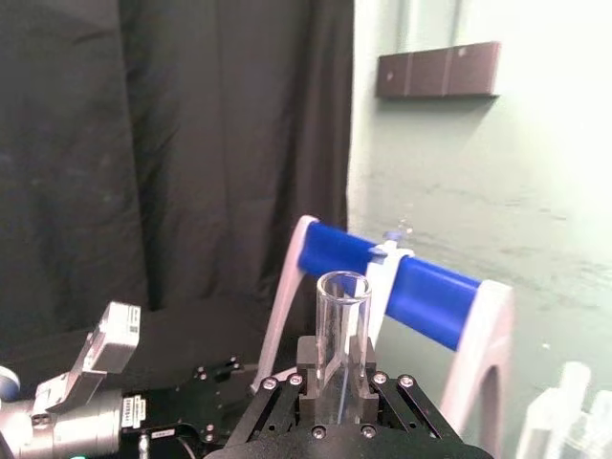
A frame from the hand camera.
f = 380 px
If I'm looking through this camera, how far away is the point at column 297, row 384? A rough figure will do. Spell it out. Thirteen centimetres
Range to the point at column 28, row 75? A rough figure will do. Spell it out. Fifty-seven centimetres
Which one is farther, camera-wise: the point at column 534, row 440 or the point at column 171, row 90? The point at column 171, row 90
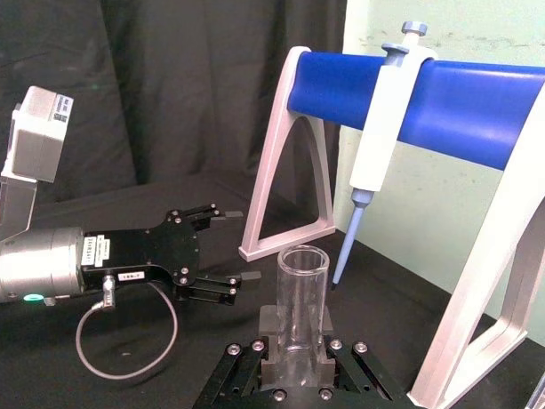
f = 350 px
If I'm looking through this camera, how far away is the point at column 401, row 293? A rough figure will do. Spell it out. Forty-five centimetres
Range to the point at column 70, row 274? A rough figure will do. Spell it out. Twenty-seven centimetres
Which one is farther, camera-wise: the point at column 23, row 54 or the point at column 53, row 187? The point at column 53, row 187
